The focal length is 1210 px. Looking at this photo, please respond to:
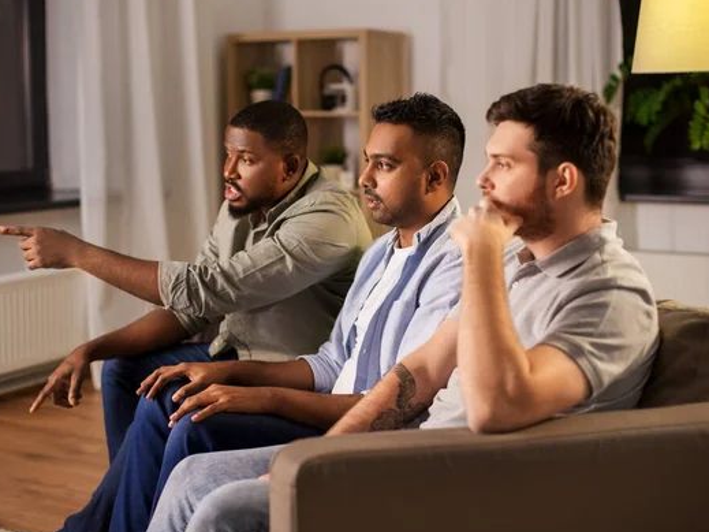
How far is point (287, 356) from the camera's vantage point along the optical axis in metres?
2.80

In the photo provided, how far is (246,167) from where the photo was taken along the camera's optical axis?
286 cm

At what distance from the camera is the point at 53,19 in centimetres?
491

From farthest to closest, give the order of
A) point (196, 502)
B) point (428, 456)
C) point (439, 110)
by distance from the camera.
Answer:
point (439, 110), point (196, 502), point (428, 456)

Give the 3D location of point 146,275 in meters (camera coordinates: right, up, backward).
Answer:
(-0.47, -0.02, -2.74)

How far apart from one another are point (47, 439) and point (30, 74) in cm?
166

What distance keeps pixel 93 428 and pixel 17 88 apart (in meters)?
1.60

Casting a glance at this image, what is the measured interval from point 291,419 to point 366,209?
9.05ft

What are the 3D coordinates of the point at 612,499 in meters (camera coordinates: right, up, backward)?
(0.36, -0.33, -1.70)

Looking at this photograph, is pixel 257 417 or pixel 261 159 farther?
pixel 261 159

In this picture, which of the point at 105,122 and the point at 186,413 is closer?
the point at 186,413

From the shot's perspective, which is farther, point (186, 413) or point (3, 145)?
point (3, 145)

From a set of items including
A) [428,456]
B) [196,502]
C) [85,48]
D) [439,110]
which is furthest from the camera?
[85,48]

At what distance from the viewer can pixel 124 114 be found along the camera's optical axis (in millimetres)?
4762

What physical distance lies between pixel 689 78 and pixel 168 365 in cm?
301

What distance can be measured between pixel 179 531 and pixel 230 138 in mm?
1139

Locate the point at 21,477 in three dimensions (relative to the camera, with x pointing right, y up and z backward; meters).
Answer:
(-0.97, -0.62, -3.51)

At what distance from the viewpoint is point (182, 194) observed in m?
5.07

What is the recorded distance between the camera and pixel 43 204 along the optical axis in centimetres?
461

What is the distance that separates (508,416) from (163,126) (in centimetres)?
356

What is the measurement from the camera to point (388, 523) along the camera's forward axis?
1627mm

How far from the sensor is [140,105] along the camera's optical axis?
4.74 meters

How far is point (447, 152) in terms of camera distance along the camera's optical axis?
8.12 feet
